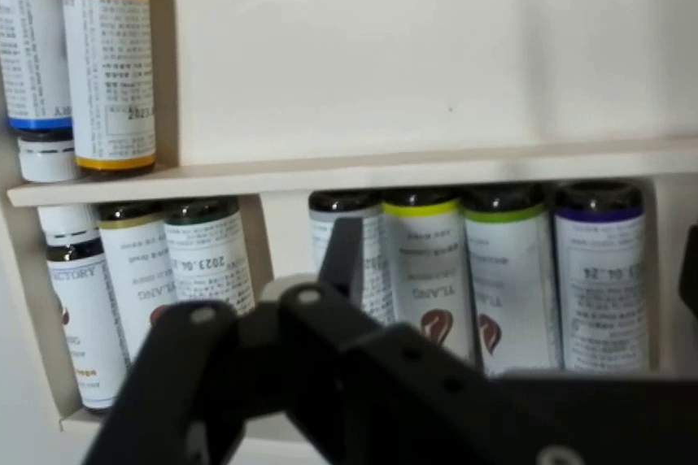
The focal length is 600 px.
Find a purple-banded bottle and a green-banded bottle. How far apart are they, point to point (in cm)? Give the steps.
Purple-banded bottle: pixel (600, 279), depth ≈ 16.5 cm
Green-banded bottle: pixel (513, 279), depth ≈ 17.1 cm
Offset across the image ≈ 2.3 cm
Depth offset = 17.1 - 16.5 = 0.6 cm
Straight-line distance = √(offset across the image² + depth offset²) = √(2.3² + 0.6²) = 2.4 cm
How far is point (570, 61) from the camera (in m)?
0.176
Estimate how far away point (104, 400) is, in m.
0.218
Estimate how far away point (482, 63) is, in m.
0.182
